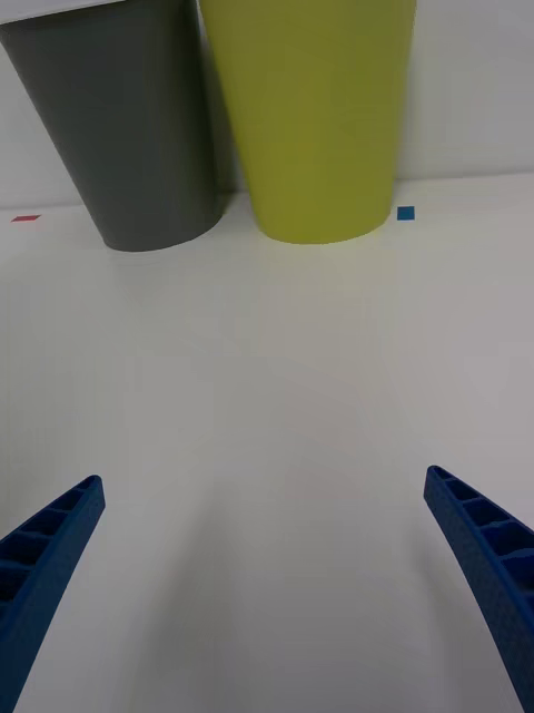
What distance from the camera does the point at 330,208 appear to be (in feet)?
1.45

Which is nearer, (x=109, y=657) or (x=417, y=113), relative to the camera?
(x=109, y=657)

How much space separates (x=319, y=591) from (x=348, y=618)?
0.057 ft

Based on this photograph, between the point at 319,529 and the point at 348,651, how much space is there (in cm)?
5.7

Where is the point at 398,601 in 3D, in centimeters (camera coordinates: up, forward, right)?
(-10.9, 19.5, 6.1)

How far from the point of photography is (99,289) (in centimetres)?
46.5

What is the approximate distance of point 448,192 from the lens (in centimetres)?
53.1

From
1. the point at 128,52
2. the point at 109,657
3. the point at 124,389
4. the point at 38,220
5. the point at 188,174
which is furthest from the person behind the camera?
the point at 38,220

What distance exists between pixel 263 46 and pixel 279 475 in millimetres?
332

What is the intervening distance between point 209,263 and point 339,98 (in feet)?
0.66

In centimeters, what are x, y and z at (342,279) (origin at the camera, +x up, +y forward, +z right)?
(7.6, 41.2, 7.5)

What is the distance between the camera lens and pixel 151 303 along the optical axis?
0.43m

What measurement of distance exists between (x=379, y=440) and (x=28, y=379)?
11.18 inches

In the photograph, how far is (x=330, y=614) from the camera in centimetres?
19.5

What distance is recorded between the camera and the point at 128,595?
0.21 metres

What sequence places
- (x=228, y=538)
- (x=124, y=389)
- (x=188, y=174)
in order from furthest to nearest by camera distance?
(x=188, y=174), (x=124, y=389), (x=228, y=538)

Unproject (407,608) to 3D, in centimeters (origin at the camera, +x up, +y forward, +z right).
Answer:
(-11.1, 19.2, 6.5)

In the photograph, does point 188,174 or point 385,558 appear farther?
point 188,174

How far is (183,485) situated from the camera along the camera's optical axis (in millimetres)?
261

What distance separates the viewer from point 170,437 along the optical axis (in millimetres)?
291

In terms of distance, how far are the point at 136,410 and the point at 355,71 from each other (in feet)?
1.07

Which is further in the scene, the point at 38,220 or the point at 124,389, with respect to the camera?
the point at 38,220

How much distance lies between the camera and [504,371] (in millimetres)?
293
